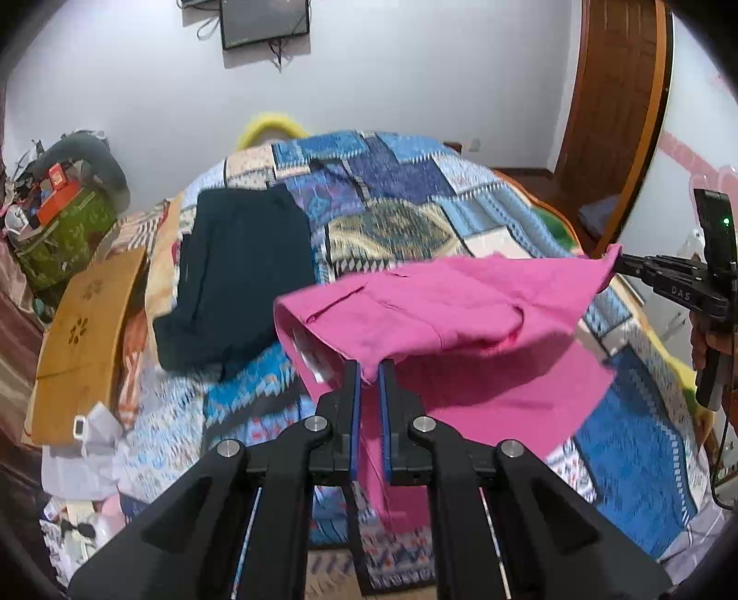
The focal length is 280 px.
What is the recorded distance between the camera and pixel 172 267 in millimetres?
454

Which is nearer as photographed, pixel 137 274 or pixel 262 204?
pixel 262 204

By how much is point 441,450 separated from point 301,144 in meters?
0.80

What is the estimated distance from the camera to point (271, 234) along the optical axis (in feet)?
1.35

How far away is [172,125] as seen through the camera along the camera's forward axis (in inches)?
37.33

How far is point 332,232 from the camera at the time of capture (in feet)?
1.40

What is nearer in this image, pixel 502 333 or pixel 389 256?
pixel 502 333

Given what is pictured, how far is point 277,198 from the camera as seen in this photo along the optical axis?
1.502 feet

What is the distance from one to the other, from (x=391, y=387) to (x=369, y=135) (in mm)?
802

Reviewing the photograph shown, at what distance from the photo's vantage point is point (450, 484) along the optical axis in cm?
5.1

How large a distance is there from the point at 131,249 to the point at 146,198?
95.1cm

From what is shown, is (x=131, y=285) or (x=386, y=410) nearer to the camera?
(x=386, y=410)

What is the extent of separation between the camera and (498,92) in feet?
4.38

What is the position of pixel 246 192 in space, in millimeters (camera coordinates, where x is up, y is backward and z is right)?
(188, -449, -221)

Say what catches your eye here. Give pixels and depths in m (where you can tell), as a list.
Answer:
- patchwork bedspread [392,222]: 0.435 m
- wooden board [83,342]
- cluttered green bag [64,236]
- wooden door [618,116]
- folded dark garment [240,273]: 0.372 m

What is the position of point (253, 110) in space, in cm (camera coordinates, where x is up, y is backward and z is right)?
(91.8, -108.2, -57.1)

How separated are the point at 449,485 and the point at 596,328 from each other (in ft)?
1.23

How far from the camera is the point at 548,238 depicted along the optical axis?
439mm
